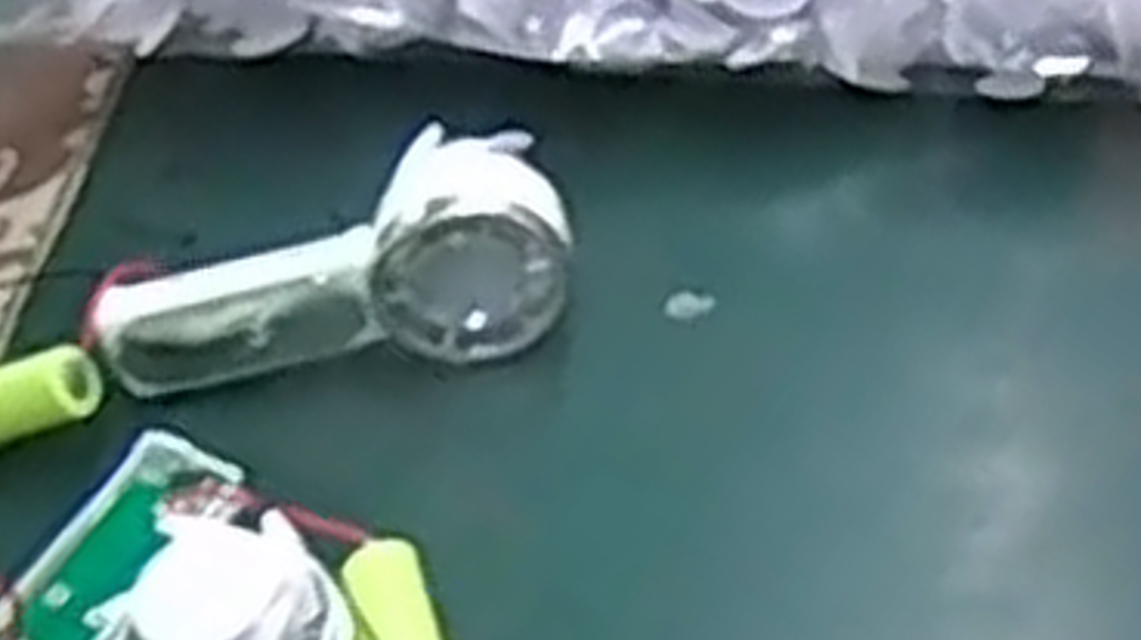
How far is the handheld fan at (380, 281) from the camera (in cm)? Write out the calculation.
Opposite edges: (131, 396), (556, 187)
Physical size ≈ 9.8 cm
Size in pixels = √((556 - 131)² + (396 - 187)²) = 474 px
Focal length ≈ 2180 px
Depth = focal length × physical size / size in pixels = 2180 × 9.8 / 474 = 45.1 cm
